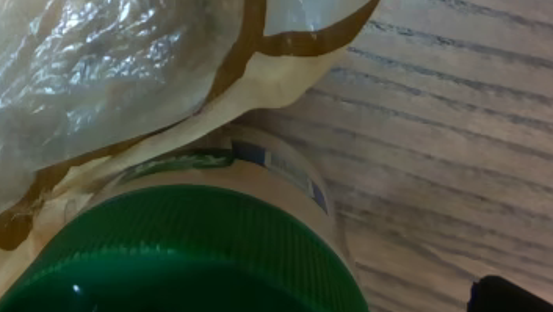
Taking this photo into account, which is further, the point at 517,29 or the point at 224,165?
the point at 517,29

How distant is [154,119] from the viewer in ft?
0.33

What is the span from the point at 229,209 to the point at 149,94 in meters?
0.03

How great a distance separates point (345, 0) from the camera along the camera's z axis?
92mm

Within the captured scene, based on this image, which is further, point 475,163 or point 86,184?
point 475,163

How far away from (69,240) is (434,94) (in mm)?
108

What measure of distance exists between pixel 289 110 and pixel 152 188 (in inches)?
2.67

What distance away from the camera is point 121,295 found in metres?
0.07

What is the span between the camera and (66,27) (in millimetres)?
89

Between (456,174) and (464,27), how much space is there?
4.2cm

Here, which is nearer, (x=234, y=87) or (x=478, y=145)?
(x=234, y=87)

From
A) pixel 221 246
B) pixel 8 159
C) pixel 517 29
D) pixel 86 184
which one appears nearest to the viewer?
pixel 221 246

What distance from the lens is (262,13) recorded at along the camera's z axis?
9.5 cm

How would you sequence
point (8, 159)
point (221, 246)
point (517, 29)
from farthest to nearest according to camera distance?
point (517, 29) → point (8, 159) → point (221, 246)

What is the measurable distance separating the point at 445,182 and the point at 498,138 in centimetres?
1.9

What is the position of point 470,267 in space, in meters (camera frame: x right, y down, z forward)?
(0.057, 0.033, 0.160)

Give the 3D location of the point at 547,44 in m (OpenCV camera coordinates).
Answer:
(0.073, -0.031, 0.143)

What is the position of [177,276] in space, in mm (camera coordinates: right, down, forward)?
(-13, 16, 69)

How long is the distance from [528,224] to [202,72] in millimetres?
111

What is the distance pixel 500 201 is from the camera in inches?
6.10

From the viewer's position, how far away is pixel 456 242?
6.23 inches

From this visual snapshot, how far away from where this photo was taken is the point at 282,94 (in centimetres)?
10.5

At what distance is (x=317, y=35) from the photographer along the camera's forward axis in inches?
3.82
